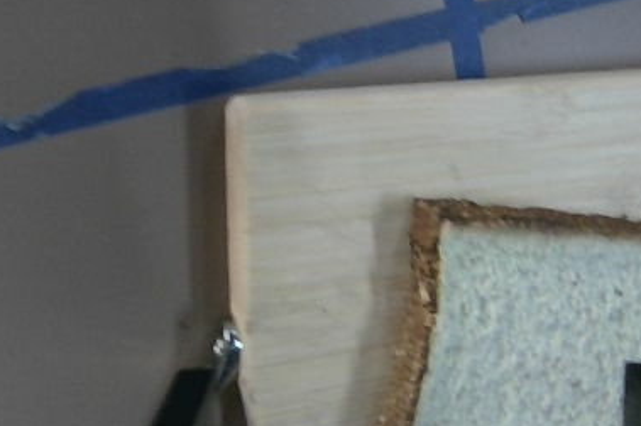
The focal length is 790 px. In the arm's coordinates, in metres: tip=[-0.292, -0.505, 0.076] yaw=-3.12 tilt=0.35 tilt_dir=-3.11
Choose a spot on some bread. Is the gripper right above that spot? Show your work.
Bread: pixel (533, 303)
Going straight down, the gripper lands at: (324, 296)
Offset right in the image ≈ 0.057 m
Offset up in the image ≈ -0.006 m
Image right, in the arm's axes = (cos(yaw), sin(yaw)) = (cos(-3.12), sin(-3.12)) = (-1.000, -0.022)
Image up, in the arm's axes = (-sin(yaw), cos(yaw)) = (0.022, -1.000)
Move = offset right × image right + offset up × image up = 0.057 × (-1.000, -0.022) + (-0.006) × (0.022, -1.000) = (-0.057, 0.005) m
Goal = tip + move = (-0.292, -0.505) + (-0.057, 0.005) = (-0.349, -0.500) m
Distance to move = √((-0.057)² + 0.005²) = 0.057 m
Lined up (within 0.02 m)? 0.057 ≥ 0.02, so no
